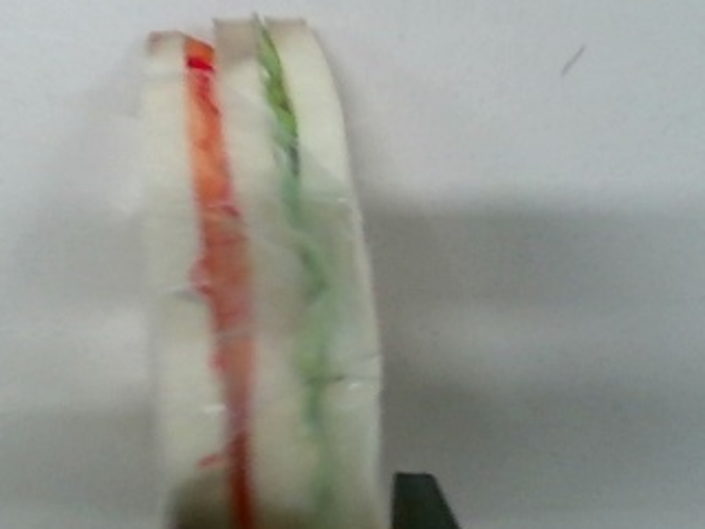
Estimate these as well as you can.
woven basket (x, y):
No woven basket in this image.
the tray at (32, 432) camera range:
Not visible.
